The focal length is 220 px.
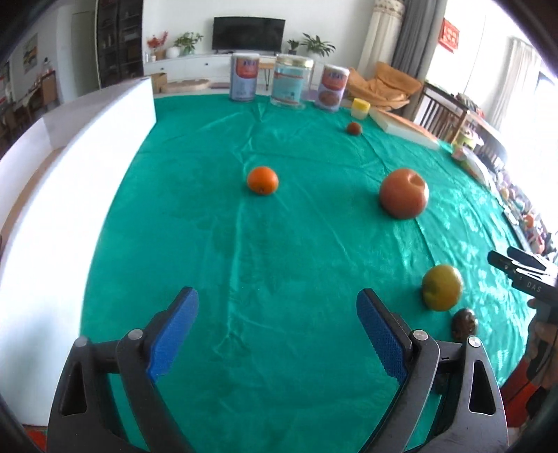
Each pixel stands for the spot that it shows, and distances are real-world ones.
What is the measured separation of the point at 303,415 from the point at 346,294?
0.11 meters

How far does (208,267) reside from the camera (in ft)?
0.58

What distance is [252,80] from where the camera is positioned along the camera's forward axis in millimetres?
395

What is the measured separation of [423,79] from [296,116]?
97.48 inches

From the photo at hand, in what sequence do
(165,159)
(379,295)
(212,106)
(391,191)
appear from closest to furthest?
(379,295), (391,191), (165,159), (212,106)

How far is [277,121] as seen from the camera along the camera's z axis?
0.38 meters

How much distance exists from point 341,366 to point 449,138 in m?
2.37

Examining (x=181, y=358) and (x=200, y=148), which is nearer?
(x=181, y=358)

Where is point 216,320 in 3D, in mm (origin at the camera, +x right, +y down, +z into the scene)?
(-46, 68, 151)

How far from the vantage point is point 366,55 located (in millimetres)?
1882

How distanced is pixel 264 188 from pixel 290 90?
318 mm

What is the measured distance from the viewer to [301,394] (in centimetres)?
12.2

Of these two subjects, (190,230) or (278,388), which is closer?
(278,388)

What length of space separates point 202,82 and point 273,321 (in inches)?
107.67

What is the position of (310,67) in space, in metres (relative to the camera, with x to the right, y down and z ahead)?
(0.075, -0.357, 0.366)

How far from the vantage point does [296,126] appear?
0.37 meters

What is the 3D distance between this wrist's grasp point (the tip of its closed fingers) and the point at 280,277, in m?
0.05

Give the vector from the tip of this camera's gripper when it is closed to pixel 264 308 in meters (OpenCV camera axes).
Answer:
(-0.009, 0.026, 0.032)

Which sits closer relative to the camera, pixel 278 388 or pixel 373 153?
pixel 278 388

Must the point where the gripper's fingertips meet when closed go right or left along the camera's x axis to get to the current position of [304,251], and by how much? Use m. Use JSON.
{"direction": "right", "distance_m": 0.027}

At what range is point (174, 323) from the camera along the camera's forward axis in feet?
0.26

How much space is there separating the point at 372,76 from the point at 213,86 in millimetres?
1958

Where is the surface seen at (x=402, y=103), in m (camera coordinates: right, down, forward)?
(1.154, -1.161, 1.461)

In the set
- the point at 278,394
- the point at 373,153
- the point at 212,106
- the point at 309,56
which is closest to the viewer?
the point at 278,394

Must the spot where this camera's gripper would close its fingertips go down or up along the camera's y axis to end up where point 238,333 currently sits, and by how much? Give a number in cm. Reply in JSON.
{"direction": "down", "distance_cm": 4.2}

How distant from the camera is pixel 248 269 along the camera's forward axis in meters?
0.18

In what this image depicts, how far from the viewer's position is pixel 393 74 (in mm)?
1677
